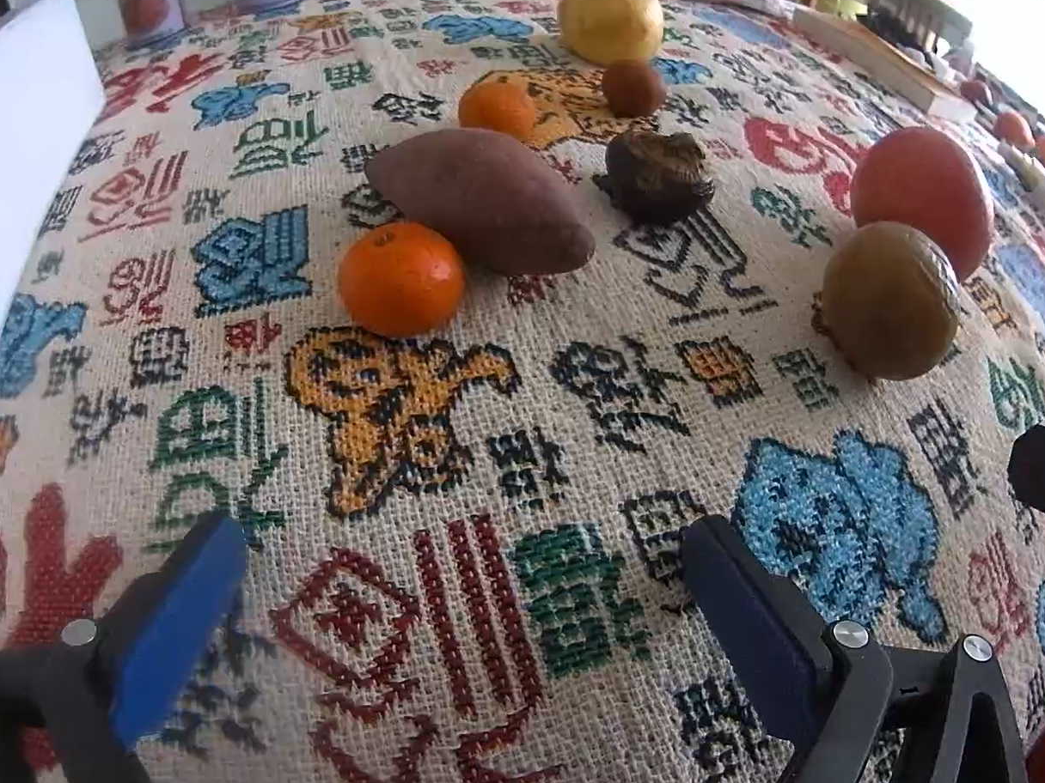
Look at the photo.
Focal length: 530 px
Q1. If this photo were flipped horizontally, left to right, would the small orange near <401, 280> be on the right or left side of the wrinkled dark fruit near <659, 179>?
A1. right

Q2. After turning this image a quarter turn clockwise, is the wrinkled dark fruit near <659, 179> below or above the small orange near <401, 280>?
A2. below

